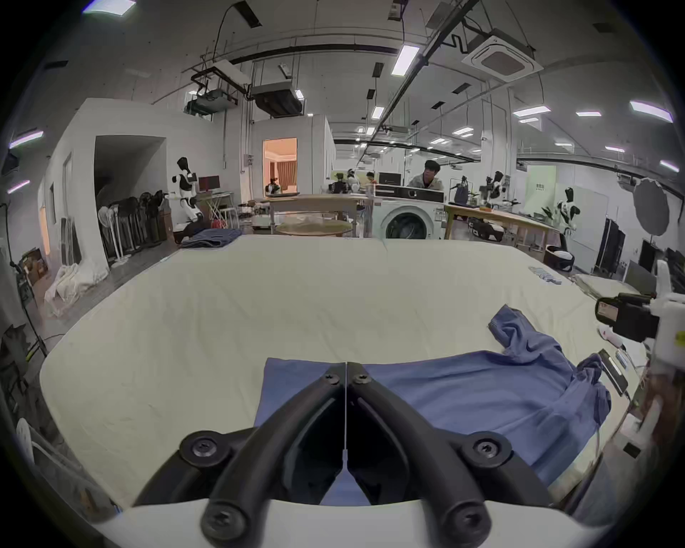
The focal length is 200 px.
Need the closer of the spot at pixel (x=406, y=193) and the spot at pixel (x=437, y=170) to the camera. The spot at pixel (x=406, y=193).
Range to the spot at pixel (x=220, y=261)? Somewhere near 65.7cm.
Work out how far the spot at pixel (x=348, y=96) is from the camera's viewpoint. Maybe 641.0cm.
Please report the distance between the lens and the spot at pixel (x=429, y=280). Roughly 60.0cm.
